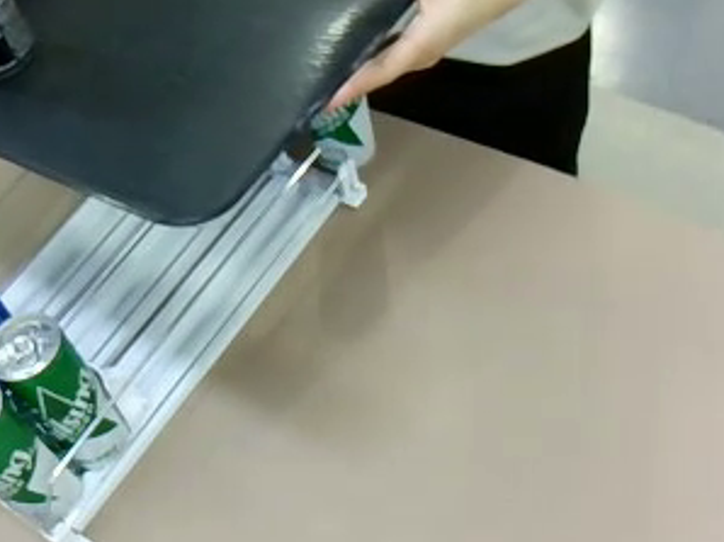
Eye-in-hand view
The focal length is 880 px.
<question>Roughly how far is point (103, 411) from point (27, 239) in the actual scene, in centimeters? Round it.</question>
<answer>Straight line: 27 cm.</answer>
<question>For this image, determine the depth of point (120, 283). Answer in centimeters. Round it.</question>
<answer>Approximately 72 cm.</answer>
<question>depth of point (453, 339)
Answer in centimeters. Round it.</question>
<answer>That's 65 cm.</answer>
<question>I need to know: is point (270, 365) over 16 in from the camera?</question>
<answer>yes</answer>
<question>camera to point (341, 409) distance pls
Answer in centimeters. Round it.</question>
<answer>Roughly 62 cm from the viewpoint.</answer>
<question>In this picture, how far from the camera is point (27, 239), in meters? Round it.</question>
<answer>Approximately 0.77 m.</answer>
